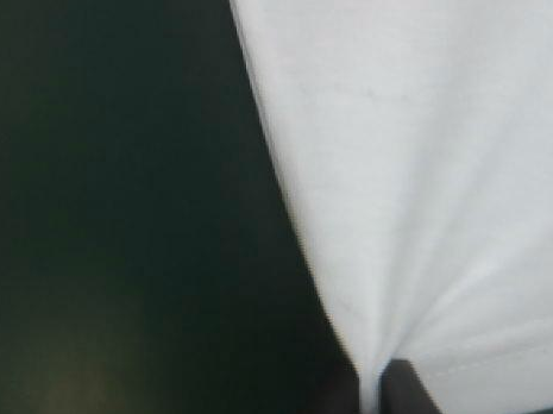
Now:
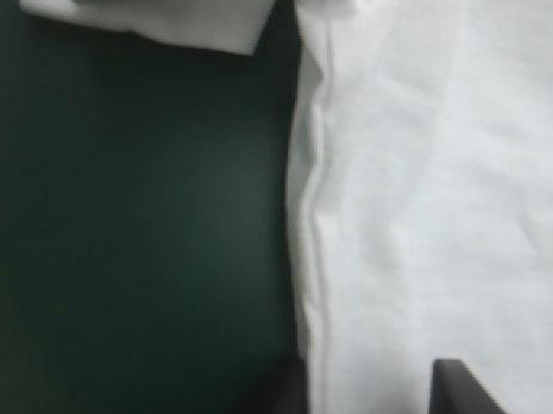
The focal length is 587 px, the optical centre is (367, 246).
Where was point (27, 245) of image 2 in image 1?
out of view
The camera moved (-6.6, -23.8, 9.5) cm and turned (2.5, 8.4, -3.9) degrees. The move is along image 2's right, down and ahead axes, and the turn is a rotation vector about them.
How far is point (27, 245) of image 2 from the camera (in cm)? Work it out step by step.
Match in image 1: out of view, so can't triangulate
Estimated depth ≈ 11.9 cm
